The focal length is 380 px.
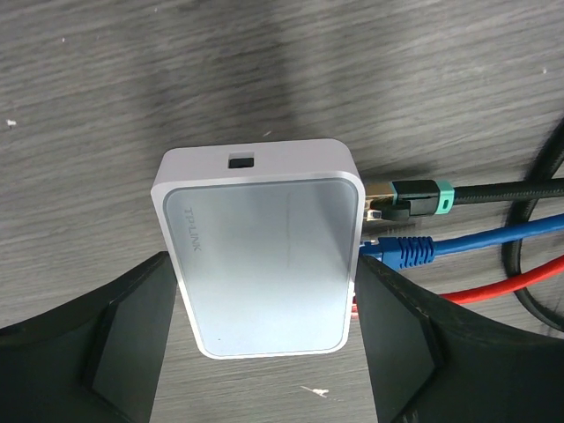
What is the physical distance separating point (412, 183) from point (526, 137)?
0.144ft

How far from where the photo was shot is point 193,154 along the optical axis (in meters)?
0.128

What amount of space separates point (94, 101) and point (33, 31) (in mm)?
25

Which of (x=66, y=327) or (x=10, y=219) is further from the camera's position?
(x=10, y=219)

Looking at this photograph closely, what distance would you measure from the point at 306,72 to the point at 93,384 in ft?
0.336

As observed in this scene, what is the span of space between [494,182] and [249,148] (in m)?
0.098

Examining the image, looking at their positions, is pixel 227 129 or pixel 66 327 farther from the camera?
pixel 227 129

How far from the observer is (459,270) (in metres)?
0.184

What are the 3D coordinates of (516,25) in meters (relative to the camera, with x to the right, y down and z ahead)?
(0.071, -0.056, 0.116)

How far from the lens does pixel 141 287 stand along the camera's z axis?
107mm

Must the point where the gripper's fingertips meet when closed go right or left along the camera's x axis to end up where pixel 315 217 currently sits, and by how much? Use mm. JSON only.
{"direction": "right", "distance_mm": 19}

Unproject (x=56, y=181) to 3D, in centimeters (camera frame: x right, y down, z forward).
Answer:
(-8.6, -1.1, 14.1)

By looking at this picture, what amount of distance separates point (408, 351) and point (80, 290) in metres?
0.155

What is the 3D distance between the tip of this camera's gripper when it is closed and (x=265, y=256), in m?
0.012

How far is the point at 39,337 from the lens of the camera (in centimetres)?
6.5

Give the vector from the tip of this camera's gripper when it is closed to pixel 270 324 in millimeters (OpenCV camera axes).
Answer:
(3, 29, 9)

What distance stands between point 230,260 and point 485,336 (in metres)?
0.088

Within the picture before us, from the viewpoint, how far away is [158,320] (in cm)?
12.3

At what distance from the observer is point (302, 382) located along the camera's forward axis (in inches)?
9.62

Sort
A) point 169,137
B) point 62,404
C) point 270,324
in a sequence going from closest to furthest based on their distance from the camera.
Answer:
point 62,404
point 169,137
point 270,324

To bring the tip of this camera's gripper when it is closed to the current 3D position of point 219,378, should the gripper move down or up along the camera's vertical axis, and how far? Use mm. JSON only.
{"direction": "down", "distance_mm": 86}

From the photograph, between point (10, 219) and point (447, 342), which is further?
point (10, 219)

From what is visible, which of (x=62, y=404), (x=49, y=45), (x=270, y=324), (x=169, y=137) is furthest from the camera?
(x=270, y=324)

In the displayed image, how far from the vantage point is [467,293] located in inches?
7.23

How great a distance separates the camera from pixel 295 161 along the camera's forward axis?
4.79 inches

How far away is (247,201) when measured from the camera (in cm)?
12.2

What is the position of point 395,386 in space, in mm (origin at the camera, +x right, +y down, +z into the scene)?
(30, 46, 100)
